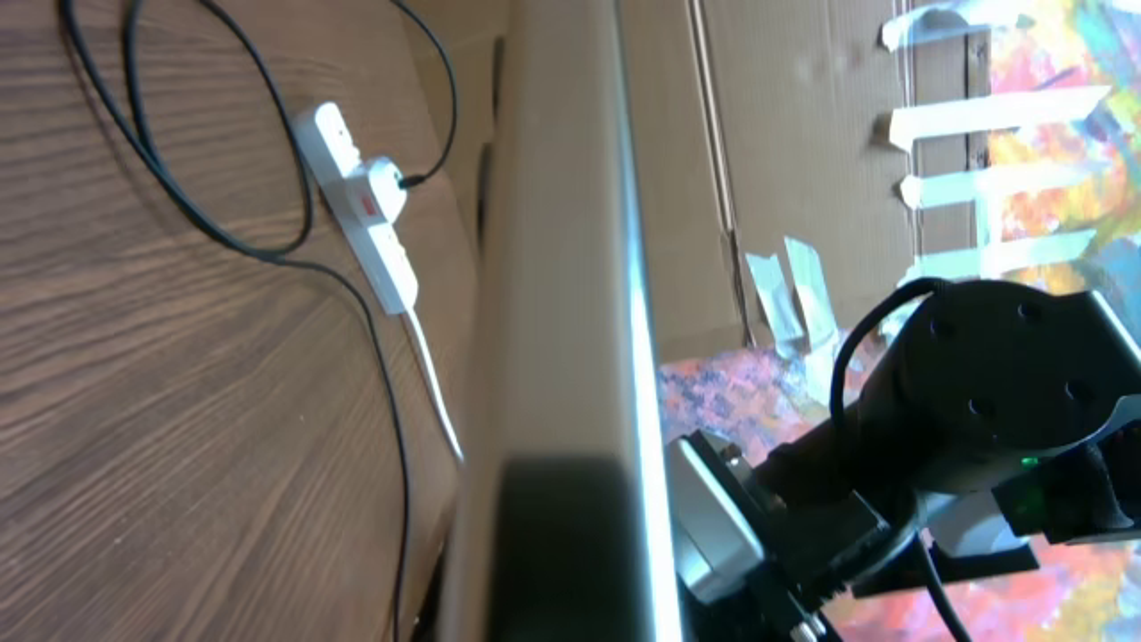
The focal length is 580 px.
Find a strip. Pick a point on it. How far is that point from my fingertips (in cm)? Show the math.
Where the fingertips would meet: at (566, 527), depth: about 9.5 cm
Strip: at (1059, 106), depth: about 92.3 cm
Ahead = object depth - fingertip depth = 92.3 - 9.5 = 82.8 cm
Right of the fingertips: about 78.6 cm
Down from the fingertips: about -38.1 cm
Total distance = sqrt(ahead^2 + right^2 + down^2) = sqrt(82.8^2 + 78.6^2 + (-38.1)^2) = 120.4 cm
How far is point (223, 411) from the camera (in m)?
0.335
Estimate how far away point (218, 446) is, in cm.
32.4
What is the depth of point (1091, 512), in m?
0.212
